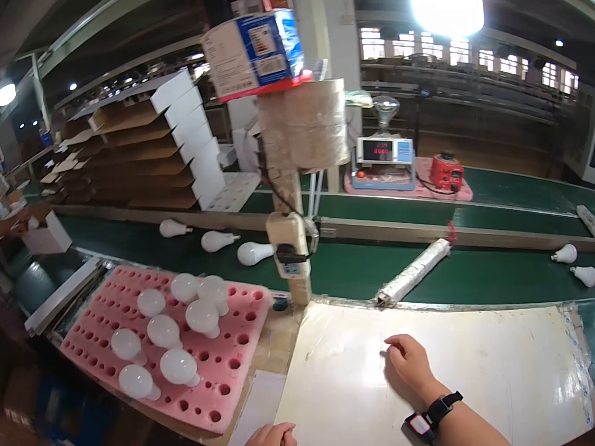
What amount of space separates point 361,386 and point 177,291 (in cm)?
43.9

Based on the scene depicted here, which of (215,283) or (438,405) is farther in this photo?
(215,283)

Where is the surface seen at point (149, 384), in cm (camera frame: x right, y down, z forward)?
(-26.8, 29.4, 36.7)

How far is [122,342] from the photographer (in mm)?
409

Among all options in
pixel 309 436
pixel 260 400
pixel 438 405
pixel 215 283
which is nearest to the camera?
pixel 438 405

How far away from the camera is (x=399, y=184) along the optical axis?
97.0cm

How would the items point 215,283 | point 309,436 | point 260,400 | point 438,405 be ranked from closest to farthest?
1. point 438,405
2. point 309,436
3. point 260,400
4. point 215,283

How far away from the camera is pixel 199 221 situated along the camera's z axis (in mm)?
949

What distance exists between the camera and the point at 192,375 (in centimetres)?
39.6

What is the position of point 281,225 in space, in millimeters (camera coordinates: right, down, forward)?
(-25, 5, 435)

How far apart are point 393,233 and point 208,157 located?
69.6 cm

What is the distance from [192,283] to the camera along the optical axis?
1.775ft

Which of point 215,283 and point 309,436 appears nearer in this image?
point 309,436

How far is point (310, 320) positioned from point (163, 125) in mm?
704

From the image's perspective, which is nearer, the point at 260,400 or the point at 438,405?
the point at 438,405

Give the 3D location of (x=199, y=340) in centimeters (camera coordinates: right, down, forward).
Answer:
(-21.2, 25.6, 51.7)

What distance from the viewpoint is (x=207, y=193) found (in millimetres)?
967

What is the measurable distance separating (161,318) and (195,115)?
694mm

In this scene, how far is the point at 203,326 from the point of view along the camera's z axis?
477 mm

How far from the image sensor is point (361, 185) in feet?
3.199

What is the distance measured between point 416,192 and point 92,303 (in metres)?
1.181

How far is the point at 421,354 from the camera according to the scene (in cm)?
42.0

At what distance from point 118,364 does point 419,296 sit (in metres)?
0.754
